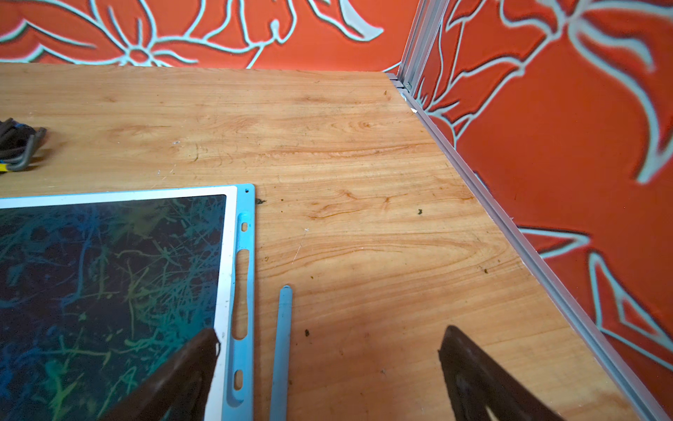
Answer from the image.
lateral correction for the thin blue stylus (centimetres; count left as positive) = +3
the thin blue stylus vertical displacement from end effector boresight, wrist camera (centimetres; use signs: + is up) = -5
